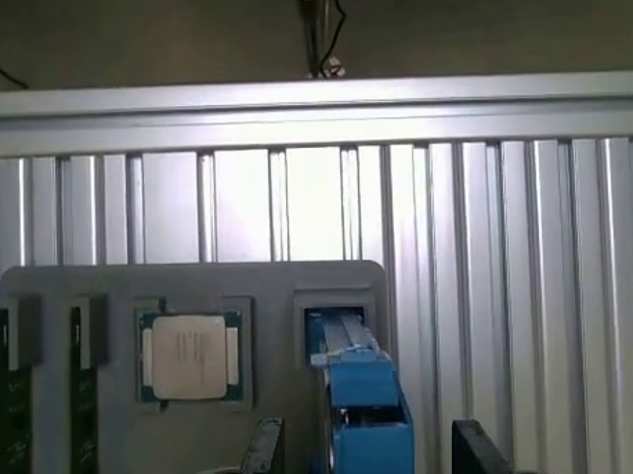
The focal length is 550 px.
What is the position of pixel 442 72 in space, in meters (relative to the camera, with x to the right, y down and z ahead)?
(0.262, -0.341, 1.112)

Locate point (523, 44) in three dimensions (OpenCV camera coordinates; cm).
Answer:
(43.2, -40.2, 111.4)

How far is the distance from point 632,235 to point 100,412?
0.302 metres

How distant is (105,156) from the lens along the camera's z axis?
0.299 m

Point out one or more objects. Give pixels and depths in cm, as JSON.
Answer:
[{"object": "disk", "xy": [364, 415], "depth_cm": 13.8}]

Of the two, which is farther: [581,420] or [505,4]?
[505,4]

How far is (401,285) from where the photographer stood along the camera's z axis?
295 millimetres

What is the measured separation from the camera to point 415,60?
1112 mm

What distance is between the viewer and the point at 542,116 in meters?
0.296

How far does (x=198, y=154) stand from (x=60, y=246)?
0.091 m

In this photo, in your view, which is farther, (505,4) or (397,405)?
(505,4)

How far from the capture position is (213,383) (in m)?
0.274

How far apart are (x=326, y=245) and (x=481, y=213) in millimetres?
86

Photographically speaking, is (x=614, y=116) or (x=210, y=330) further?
(x=614, y=116)

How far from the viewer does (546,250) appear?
295 millimetres

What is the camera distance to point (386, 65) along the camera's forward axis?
1112 mm

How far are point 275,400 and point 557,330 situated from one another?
0.156m

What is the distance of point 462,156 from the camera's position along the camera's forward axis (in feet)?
0.974
